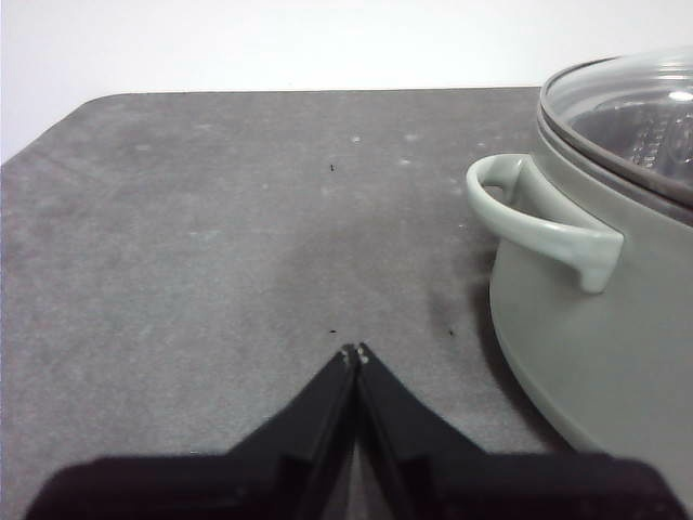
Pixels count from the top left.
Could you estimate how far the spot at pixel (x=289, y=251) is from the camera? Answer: 381 millimetres
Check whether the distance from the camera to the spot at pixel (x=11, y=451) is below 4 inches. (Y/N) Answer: N
